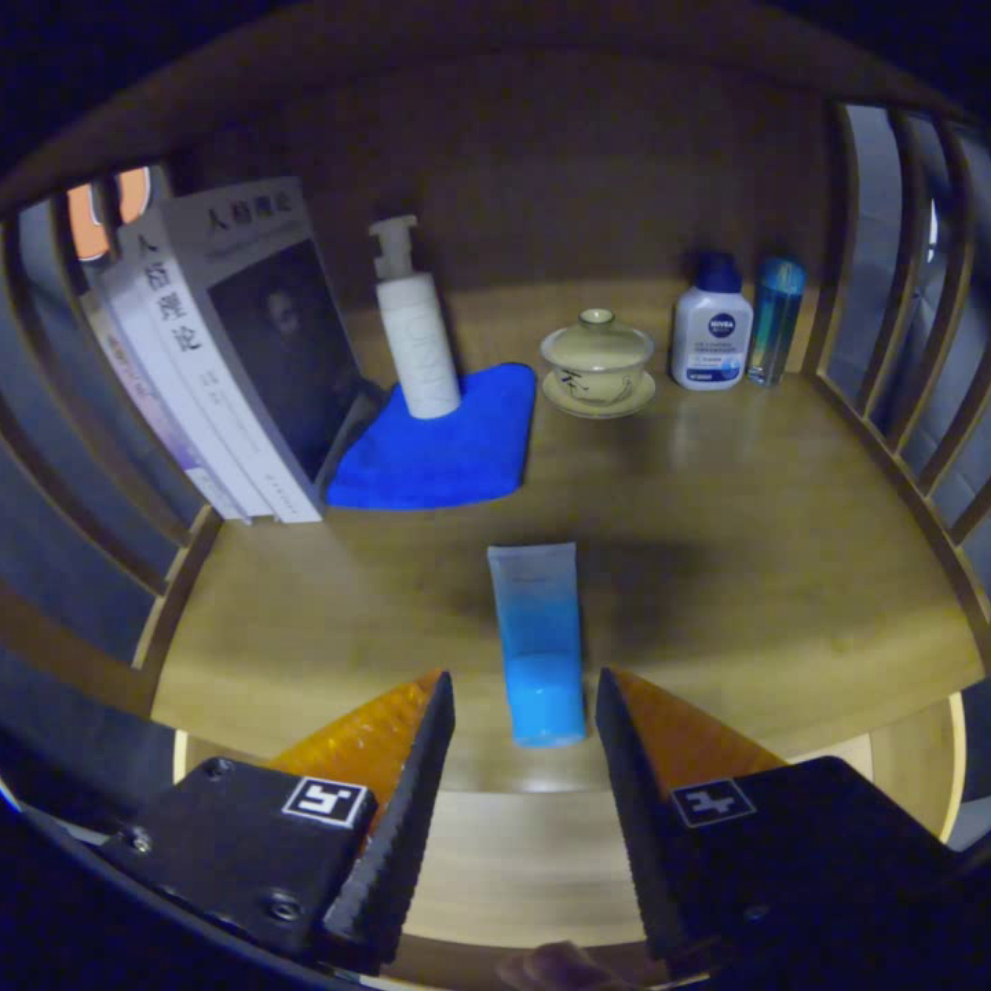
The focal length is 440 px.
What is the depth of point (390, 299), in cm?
25.9
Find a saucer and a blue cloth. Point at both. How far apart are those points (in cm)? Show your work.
Saucer: pixel (599, 410), depth ≈ 30.5 cm
Blue cloth: pixel (441, 463), depth ≈ 27.3 cm
Gap in the image plane ≈ 11.4 cm
Depth gap = 30.5 - 27.3 = 3.2 cm
Total distance = sqrt(gap in the image plane^2 + depth gap^2) = sqrt(11.4^2 + 3.2^2) = 11.8 cm
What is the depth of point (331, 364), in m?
0.299
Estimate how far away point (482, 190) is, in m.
0.230
